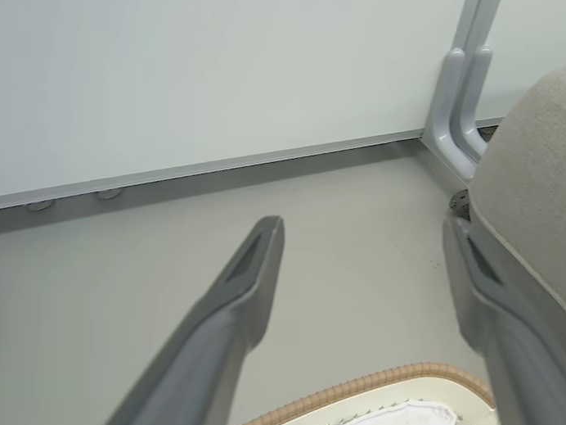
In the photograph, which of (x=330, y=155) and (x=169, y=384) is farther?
(x=330, y=155)

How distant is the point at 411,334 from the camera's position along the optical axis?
53.3 centimetres

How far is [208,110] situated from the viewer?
63.5 cm

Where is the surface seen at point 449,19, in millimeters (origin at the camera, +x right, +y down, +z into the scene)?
(277, -325, 639)

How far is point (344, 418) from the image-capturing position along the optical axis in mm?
365

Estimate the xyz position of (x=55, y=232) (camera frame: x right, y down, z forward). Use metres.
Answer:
(-0.348, 0.032, 0.672)

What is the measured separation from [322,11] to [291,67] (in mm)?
91

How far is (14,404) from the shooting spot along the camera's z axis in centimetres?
47.4

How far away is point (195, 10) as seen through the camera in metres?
0.540

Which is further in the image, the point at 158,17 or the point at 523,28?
the point at 523,28

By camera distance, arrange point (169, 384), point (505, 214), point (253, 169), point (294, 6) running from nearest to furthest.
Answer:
point (169, 384) → point (505, 214) → point (294, 6) → point (253, 169)

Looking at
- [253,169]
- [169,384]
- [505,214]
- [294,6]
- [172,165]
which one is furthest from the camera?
[253,169]

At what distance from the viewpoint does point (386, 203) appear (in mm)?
738

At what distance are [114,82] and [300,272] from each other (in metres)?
0.364

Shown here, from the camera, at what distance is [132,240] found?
2.170 feet

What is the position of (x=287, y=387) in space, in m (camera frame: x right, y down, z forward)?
(0.006, 0.216, 0.481)

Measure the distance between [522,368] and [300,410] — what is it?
0.305 meters

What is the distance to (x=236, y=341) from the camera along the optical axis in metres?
0.084

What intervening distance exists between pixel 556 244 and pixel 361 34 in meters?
0.421

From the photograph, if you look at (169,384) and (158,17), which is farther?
(158,17)

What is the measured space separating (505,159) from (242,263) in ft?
1.621

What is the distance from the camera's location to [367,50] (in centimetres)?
64.0

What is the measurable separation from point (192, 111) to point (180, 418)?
0.605 metres
